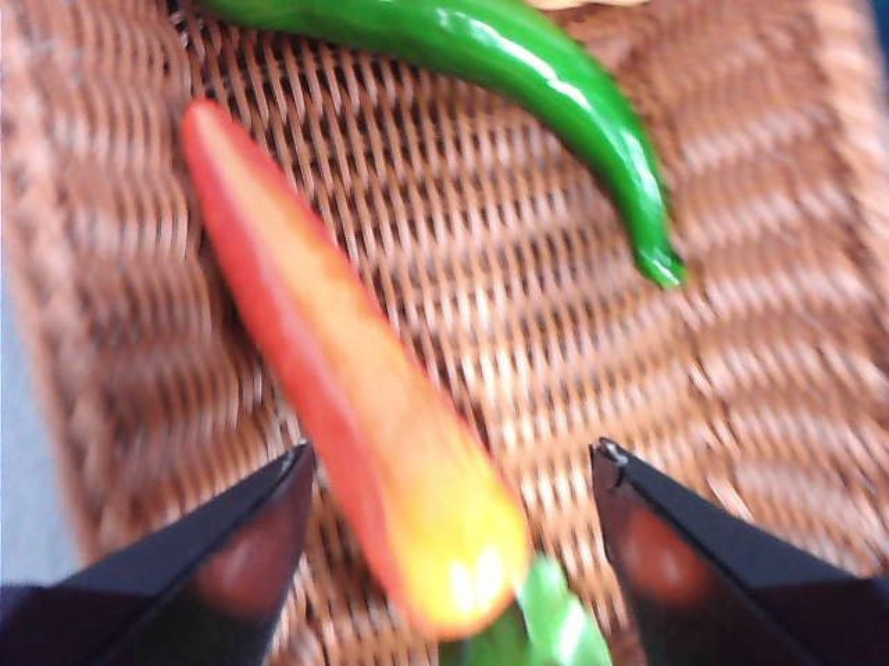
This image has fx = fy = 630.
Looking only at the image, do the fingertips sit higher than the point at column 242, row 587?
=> Yes.
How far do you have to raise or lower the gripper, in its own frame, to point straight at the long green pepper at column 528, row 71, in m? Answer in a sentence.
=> The up/down move of the end effector in its own frame that lines it up with the long green pepper at column 528, row 71 is 0.078 meters up.
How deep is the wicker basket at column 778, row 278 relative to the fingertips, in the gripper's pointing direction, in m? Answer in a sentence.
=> The approach-axis offset between the TCP and the wicker basket at column 778, row 278 is 0.064 meters.
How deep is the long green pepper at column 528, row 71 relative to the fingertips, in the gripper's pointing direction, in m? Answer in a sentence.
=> The approach-axis offset between the TCP and the long green pepper at column 528, row 71 is 0.087 meters.
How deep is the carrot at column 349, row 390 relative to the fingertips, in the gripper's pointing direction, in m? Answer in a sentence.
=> The approach-axis offset between the TCP and the carrot at column 349, row 390 is 0.033 meters.
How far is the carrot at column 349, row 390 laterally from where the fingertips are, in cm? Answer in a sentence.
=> Laterally, the carrot at column 349, row 390 lies away from the gripper tips by 2.7 centimeters to the left.
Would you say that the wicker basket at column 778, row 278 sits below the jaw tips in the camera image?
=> No.
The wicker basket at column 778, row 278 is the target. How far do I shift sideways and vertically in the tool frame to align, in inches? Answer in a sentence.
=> The in-plane displacement from the gripper axis to the wicker basket at column 778, row 278 amounts to 3.5 inches to the right and 1.0 inches up.
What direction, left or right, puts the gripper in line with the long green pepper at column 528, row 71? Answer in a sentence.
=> Measured against the claw, the long green pepper at column 528, row 71 lies right.
